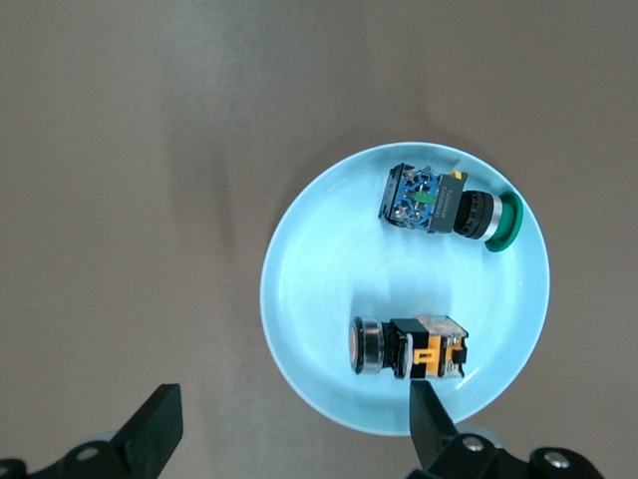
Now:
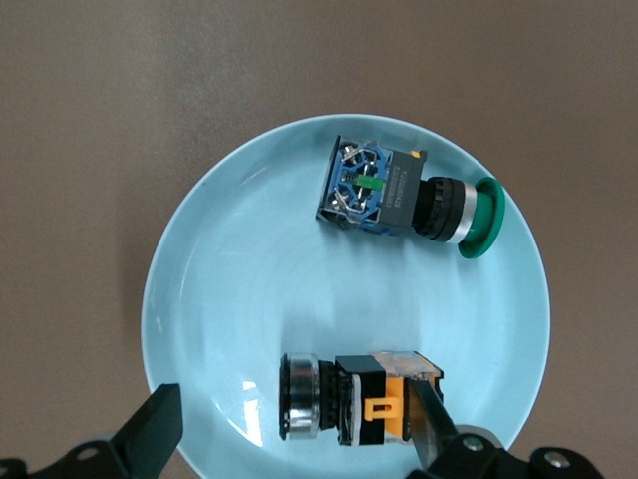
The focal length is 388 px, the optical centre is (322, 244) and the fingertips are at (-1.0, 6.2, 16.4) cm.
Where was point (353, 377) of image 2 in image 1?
[407, 335]
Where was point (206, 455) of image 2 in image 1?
[301, 382]
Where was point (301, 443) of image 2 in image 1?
[367, 376]
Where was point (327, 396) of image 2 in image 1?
[388, 347]
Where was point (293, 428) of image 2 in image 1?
[365, 367]
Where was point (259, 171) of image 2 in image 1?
[337, 183]
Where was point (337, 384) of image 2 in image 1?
[395, 340]
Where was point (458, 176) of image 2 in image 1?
[488, 188]
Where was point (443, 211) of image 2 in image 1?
[476, 220]
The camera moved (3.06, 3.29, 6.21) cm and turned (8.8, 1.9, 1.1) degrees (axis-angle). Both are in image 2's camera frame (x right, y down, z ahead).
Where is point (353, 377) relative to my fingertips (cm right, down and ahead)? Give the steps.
Same point in image 1: (407, 335)
Lens distortion: small
Without the rotation = (407, 335) rotated by (-8.8, -1.9, -1.1) degrees = (400, 398)
Parallax in x = 400 − 353 = 47 px
Pixels from centre = 400 − 322 = 78 px
Depth = (focal length × move right − pixels from centre × move ahead) / parallax = (388 × 3.06 − 78 × 6.21) / 47 = (1187.28 − 484.38) / 47 = 702.9 / 47 = 15.0 cm
Right of the camera = (x − centre x) × depth / focal length = (353 − 322) × 15.0 / 388 = 1.2 cm
Down from the camera = (y − centre y) × depth / focal length = (377 − 244) × 15.0 / 388 = 5.1 cm
From the fingertips = (right, down, depth) − fingertips = (1.2, 5.1, 15.0) − (-1.0, 6.2, 16.4) = (2.2, -1.1, -1.4) cm
Between the fingers? maybe
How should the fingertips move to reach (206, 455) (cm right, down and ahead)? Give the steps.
Same point in image 1: (301, 382)
Lens distortion: small
Without the rotation = (301, 382) rotated by (-8.8, -1.9, -1.1) degrees = (290, 455)
Parallax in x = 290 − 206 = 84 px
Pixels from centre = 290 − 322 = -32 px
Depth = (focal length × move right − pixels from centre × move ahead) / parallax = (388 × 3.06 − (-32) × 6.21) / 84 = (1187.28 − (-198.72)) / 84 = 1386 / 84 = 16.5 cm
Right of the camera = (x − centre x) × depth / focal length = (206 − 322) × 16.5 / 388 = -4.9 cm
Down from the camera = (y − centre y) × depth / focal length = (455 − 244) × 16.5 / 388 = 9.0 cm
From the fingertips = (right, down, depth) − fingertips = (-4.9, 9.0, 16.5) − (-1.0, 6.2, 16.4) = (-3.9, 2.8, 0.1) cm
Between the fingers? no
